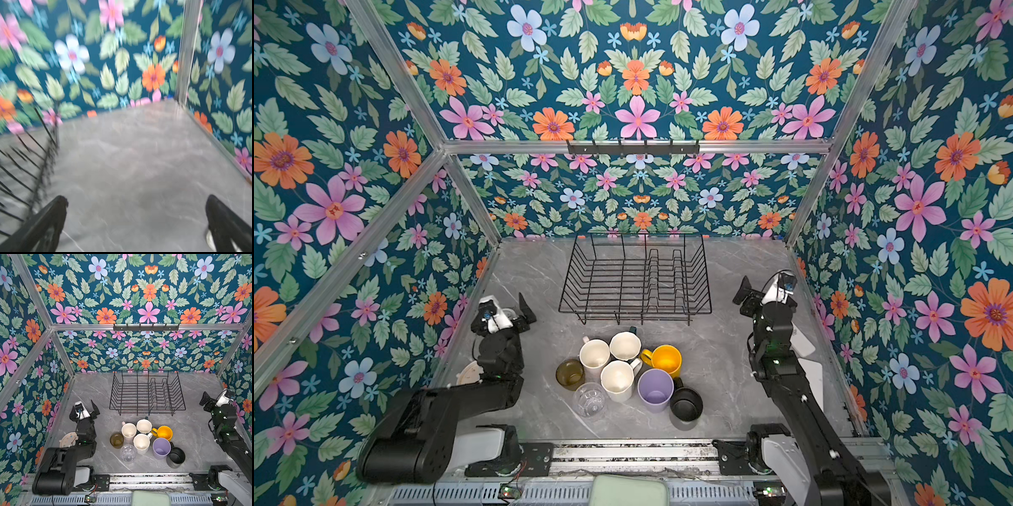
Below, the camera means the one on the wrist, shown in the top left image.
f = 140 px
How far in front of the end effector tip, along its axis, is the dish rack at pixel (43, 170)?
19.2 cm.
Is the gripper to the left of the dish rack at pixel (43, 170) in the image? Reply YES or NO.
NO.
